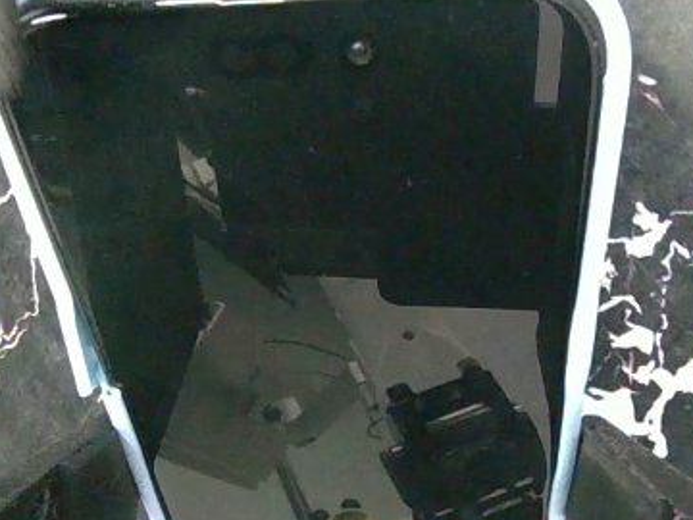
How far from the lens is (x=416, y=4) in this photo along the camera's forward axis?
90 mm

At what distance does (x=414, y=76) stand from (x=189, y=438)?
6.8cm

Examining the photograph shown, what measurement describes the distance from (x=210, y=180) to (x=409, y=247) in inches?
1.04

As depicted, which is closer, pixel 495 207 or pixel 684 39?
pixel 495 207

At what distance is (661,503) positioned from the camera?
0.093 m

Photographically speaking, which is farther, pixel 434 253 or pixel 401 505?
pixel 401 505

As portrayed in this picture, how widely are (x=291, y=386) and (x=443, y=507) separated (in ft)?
0.116

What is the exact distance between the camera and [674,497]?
0.312ft

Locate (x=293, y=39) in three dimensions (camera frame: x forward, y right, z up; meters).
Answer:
(0.094, -0.006, 0.024)

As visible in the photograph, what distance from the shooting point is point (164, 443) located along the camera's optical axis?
0.429 feet

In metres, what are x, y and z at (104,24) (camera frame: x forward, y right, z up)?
(0.094, -0.026, 0.025)

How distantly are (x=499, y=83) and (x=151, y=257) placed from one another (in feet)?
0.164

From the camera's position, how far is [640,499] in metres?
0.097

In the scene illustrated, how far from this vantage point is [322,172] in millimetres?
103

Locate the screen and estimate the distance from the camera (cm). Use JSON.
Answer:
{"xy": [332, 247], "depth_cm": 11.0}

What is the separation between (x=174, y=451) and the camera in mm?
132

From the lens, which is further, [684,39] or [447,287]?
[684,39]

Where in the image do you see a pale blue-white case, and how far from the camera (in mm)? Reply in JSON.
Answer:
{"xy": [603, 208], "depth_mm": 102}

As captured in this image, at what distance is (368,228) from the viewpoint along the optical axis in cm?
10.8
